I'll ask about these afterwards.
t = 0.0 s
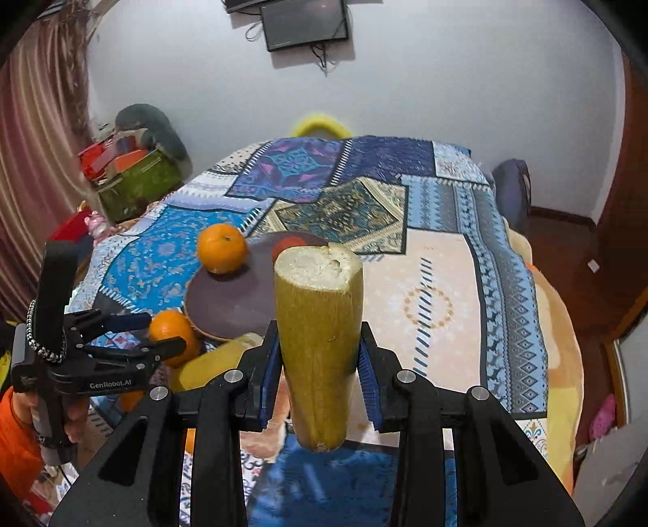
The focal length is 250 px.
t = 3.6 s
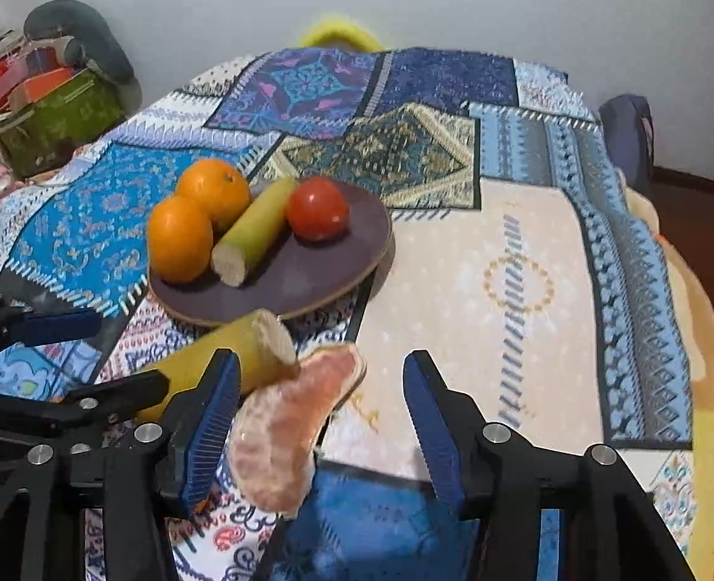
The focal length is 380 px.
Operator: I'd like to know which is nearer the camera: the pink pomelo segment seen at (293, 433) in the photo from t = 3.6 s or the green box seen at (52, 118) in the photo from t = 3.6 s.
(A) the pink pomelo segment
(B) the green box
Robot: (A) the pink pomelo segment
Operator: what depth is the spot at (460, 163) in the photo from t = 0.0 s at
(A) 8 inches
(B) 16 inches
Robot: (B) 16 inches
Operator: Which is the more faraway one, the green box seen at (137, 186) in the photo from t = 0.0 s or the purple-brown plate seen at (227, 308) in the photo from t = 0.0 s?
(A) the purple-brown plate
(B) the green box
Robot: (B) the green box
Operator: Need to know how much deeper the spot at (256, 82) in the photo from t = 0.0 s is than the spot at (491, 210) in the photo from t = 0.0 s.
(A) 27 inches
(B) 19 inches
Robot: (A) 27 inches
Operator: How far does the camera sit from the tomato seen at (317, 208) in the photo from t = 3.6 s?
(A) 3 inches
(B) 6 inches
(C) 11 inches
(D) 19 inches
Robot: (C) 11 inches
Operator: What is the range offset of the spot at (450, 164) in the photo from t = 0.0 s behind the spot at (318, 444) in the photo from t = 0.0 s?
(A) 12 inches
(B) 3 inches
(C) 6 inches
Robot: (A) 12 inches
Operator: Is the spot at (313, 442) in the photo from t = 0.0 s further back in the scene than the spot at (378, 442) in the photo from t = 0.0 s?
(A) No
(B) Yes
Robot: (A) No
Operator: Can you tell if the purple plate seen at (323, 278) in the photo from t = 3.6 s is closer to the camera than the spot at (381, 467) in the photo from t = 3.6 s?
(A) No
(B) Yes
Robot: (A) No
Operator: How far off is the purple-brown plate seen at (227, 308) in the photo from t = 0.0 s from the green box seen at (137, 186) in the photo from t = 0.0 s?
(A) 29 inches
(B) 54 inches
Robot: (B) 54 inches
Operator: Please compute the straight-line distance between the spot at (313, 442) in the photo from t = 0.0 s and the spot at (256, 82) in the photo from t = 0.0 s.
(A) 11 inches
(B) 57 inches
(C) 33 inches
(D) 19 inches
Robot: (B) 57 inches
